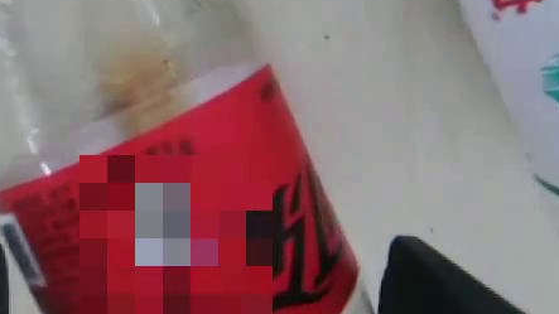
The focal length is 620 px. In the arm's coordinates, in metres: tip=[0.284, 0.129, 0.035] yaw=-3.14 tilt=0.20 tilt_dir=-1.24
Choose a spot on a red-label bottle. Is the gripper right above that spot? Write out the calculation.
Red-label bottle: pixel (177, 280)
Spot straight below the gripper: (195, 281)
Gap right in the image ≈ -0.002 m
Gap up in the image ≈ 0.009 m
Image right, in the arm's axes = (cos(yaw), sin(yaw)) = (cos(-3.14), sin(-3.14)) = (-1.000, -0.002)
Image up, in the arm's axes = (-sin(yaw), cos(yaw)) = (0.002, -1.000)
Move = gap right * image right + gap up * image up = -0.002 * (-1.000, -0.002) + 0.009 * (0.002, -1.000) = (0.002, -0.009) m
Target = tip + move = (0.284, 0.129) + (0.002, -0.009) = (0.286, 0.120) m
Distance to move = sqrt(0.002^2 + (-0.009)^2) = 0.009 m
Lined up (within 0.02 m)? 0.009 < 0.02, so yes
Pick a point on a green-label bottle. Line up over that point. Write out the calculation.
Green-label bottle: pixel (529, 29)
Spot straight below the gripper: (195, 281)
Gap right in the image ≈ 0.056 m
Gap up in the image ≈ 0.050 m
Image right, in the arm's axes = (cos(yaw), sin(yaw)) = (cos(-3.14), sin(-3.14)) = (-1.000, -0.002)
Image up, in the arm's axes = (-sin(yaw), cos(yaw)) = (0.002, -1.000)
Move = gap right * image right + gap up * image up = 0.056 * (-1.000, -0.002) + 0.050 * (0.002, -1.000) = (-0.056, -0.050) m
Target = tip + move = (0.284, 0.129) + (-0.056, -0.050) = (0.228, 0.079) m
Distance to move = sqrt((-0.056)^2 + (-0.050)^2) = 0.075 m
Lined up already (within 0.02 m)? 0.075 >= 0.02, so no
